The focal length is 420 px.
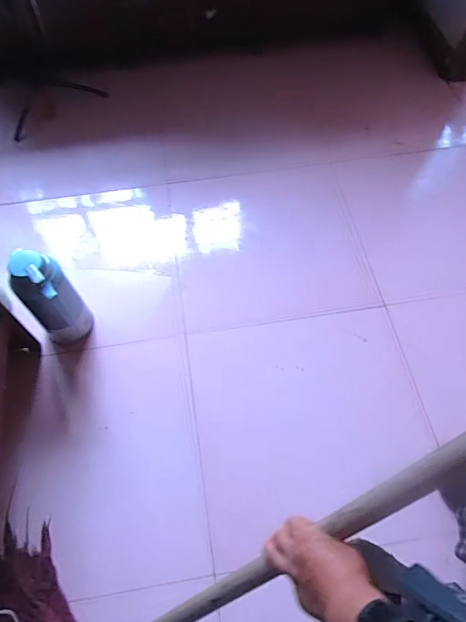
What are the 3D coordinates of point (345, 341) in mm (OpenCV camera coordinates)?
(314, 86, 1194)

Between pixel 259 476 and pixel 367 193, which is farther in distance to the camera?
pixel 367 193

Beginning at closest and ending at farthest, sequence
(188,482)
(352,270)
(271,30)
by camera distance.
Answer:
(188,482) < (352,270) < (271,30)

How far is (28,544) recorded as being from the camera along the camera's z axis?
0.957m

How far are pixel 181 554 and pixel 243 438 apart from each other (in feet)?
1.011

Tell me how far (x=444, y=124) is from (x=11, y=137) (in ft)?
5.622

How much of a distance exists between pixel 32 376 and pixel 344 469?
85.8cm

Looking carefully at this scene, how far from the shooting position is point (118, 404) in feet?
3.691

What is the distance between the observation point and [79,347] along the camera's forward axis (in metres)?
1.173

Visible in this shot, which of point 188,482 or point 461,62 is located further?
point 461,62

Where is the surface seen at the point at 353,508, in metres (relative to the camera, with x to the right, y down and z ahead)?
(0.125, 0.206, 0.443)

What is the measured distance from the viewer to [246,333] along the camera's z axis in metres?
1.189

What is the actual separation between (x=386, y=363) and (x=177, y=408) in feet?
1.915

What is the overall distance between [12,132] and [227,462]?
1.468m

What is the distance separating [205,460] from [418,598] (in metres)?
0.794

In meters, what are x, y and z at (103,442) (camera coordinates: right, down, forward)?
(-0.333, 0.338, 1.084)

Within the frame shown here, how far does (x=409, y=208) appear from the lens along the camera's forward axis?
1.539 m

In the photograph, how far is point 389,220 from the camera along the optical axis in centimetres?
154.4

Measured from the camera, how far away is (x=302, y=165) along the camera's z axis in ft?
4.921

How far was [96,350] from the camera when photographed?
3.841 ft

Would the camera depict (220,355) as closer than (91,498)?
No

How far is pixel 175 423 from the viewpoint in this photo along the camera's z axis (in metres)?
1.120

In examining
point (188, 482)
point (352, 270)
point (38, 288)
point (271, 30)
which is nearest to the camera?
point (38, 288)
